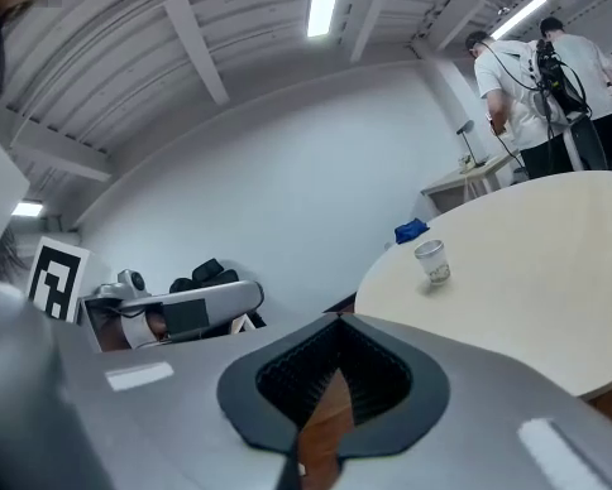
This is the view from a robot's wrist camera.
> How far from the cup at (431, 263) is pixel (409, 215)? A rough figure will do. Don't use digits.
One hundred eighty-eight centimetres.
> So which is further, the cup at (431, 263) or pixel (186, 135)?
Pixel (186, 135).
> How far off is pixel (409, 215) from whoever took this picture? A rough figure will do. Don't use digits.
One hundred ninety-seven centimetres.
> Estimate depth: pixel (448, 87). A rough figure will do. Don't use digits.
One hundred sixty-four centimetres.
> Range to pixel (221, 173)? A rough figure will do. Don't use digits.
One hundred ninety-two centimetres.
